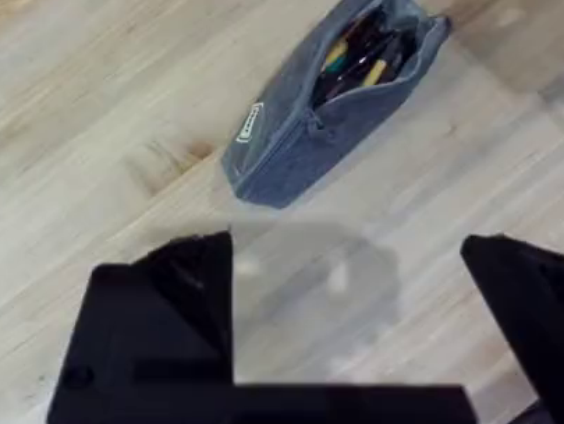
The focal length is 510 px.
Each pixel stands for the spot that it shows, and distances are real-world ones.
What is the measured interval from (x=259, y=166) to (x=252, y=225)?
86 millimetres

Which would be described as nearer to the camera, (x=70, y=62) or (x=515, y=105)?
(x=70, y=62)

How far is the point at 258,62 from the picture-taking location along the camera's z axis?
49.0 centimetres

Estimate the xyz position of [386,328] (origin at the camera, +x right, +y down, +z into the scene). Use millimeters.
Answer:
(95, 107, 479)

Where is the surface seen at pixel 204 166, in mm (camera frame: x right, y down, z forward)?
(-74, -43, 475)

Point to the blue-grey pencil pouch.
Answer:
[327,98]

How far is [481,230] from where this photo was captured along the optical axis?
1.631ft

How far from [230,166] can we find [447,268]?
22.4 centimetres

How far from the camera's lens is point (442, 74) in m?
0.508

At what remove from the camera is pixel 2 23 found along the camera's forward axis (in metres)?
0.468

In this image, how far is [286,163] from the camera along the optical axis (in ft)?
1.356

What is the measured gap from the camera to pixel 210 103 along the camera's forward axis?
0.482m

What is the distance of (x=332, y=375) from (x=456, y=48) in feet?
1.098

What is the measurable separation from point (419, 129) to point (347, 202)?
0.330 ft

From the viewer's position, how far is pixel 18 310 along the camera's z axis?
0.445 metres

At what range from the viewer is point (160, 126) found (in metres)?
0.475

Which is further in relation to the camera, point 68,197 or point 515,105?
point 515,105
